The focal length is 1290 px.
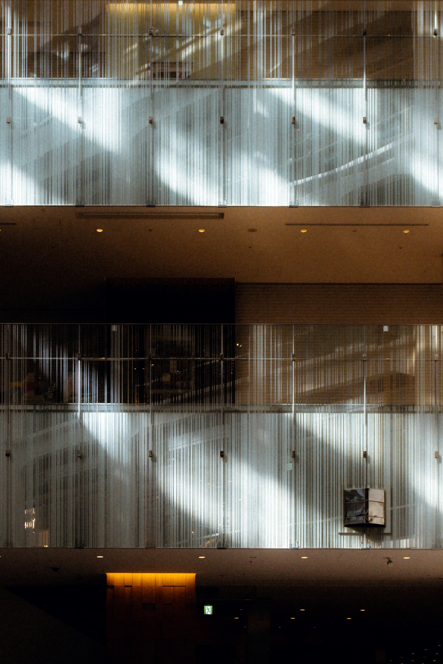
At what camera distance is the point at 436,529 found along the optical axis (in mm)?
21037

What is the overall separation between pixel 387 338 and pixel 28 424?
6.20 meters

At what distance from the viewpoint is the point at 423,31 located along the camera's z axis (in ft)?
73.3

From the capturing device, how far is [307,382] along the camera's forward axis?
21.6m

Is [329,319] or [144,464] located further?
[329,319]

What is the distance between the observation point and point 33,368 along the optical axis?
2162 centimetres

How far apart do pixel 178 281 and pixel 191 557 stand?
5.95 metres

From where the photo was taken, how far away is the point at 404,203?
21798 mm

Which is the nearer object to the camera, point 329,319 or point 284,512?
point 284,512

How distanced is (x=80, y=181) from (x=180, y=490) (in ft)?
18.0

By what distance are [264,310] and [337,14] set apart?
20.8 feet

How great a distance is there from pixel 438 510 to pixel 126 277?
8.12 meters

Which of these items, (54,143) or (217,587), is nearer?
(54,143)

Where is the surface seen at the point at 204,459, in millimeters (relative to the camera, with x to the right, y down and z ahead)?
(-281, 2099, 21222)

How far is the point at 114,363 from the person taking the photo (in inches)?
852

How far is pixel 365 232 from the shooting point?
23293 millimetres

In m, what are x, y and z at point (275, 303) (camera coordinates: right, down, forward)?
(1.08, -0.58, 25.98)

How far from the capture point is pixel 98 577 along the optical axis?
2596cm

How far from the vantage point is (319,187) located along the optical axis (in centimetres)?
2188

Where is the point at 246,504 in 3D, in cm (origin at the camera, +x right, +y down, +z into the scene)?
(41, 283, 2110)

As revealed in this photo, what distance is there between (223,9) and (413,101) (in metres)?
3.68
